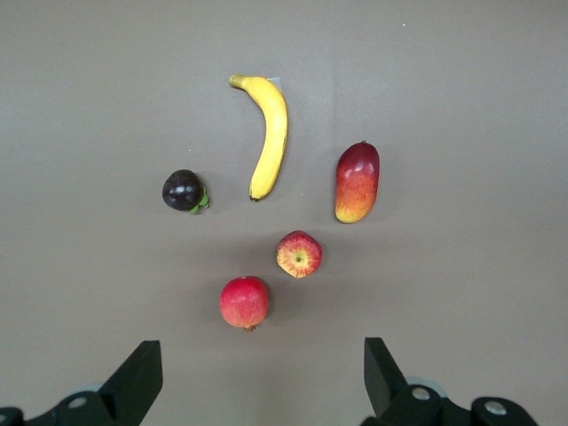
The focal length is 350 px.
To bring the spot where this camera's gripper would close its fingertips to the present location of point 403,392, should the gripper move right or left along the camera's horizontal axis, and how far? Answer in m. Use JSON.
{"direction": "right", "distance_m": 0.047}

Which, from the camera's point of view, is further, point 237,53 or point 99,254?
point 99,254

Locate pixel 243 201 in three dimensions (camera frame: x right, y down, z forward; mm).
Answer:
(-70, -24, 558)

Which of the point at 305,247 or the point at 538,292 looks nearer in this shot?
the point at 305,247

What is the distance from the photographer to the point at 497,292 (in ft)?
1.872

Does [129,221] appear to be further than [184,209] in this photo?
Yes

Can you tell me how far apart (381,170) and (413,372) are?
0.356m

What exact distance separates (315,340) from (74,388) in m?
0.446

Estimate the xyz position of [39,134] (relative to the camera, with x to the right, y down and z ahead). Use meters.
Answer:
(-0.395, -0.132, 0.545)

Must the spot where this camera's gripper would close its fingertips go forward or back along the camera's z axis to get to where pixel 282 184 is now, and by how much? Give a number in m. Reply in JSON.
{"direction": "forward", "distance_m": 0.388}

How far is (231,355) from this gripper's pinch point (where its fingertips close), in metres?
0.480

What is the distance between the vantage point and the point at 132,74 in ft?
1.732

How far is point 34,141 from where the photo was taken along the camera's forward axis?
1.795ft

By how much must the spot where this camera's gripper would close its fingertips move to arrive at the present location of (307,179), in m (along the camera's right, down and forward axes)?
(0.043, -0.121, 0.386)

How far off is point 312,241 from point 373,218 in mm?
115

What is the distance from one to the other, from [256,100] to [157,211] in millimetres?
240

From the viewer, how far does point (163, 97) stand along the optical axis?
0.533 m

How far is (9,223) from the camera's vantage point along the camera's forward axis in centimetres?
56.9

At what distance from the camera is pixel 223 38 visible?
0.518m

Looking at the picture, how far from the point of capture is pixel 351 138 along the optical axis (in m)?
0.538

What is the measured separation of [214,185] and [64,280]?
1.020 feet

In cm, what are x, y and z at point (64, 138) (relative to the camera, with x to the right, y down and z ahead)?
(-35.6, -12.6, 54.5)

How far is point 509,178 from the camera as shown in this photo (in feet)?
1.773

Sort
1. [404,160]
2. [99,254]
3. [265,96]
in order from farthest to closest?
[99,254] → [404,160] → [265,96]

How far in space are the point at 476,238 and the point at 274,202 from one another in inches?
13.10

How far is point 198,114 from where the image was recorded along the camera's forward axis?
53.7cm

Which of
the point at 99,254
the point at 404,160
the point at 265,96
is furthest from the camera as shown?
the point at 99,254
